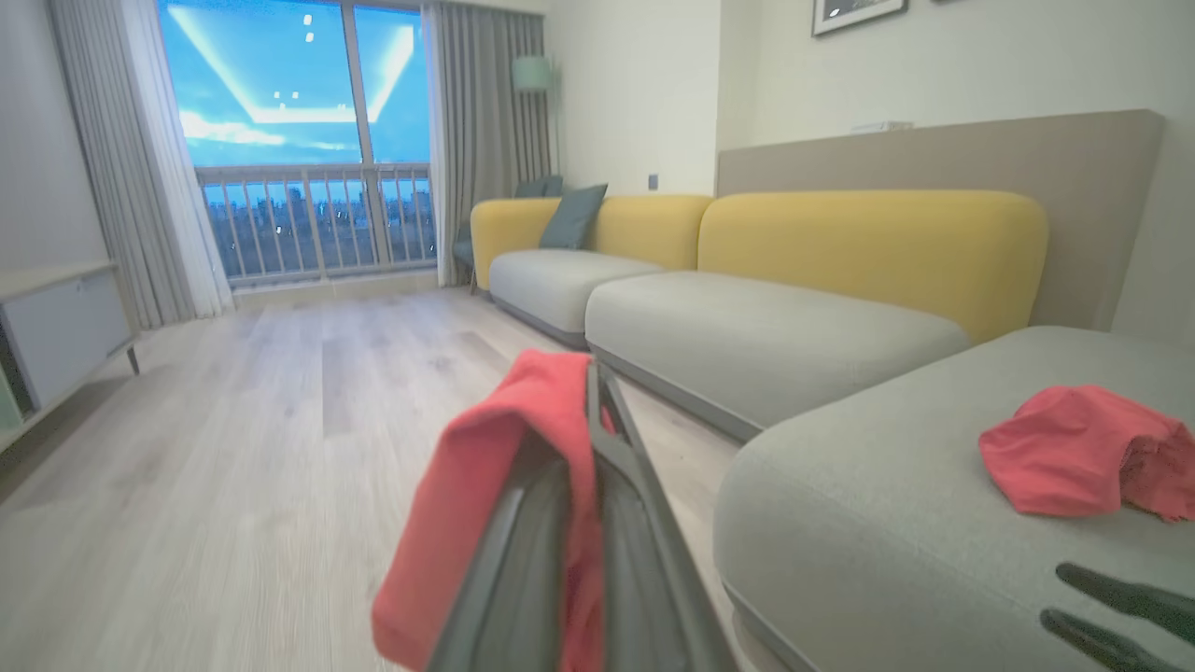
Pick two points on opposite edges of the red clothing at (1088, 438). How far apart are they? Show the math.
Real size ≈ 13.0 cm
Edges: (1085, 515), (1091, 386)
Apparent size = sqrt((1091 - 1085)^2 + (515 - 386)^2) = 129 px
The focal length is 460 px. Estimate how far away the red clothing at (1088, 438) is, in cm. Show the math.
Distance = focal length * real size / apparent size = 460 * 13.0 / 129 = 46.4 cm
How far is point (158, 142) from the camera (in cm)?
273.1
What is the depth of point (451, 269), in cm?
383.9
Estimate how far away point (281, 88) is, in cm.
329.8
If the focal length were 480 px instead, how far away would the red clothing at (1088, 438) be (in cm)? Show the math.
Distance = focal length * real size / apparent size = 480 * 13.0 / 129 = 48.4 cm
